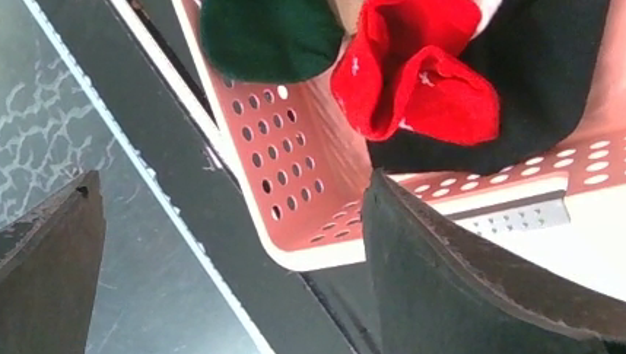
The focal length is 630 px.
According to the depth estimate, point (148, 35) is 17 inches from the camera.
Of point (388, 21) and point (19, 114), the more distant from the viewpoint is point (19, 114).
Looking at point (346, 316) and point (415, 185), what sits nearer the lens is point (415, 185).
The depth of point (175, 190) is 18 inches.
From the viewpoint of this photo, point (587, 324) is 3 inches away.
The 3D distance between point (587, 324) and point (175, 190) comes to 16 inches.
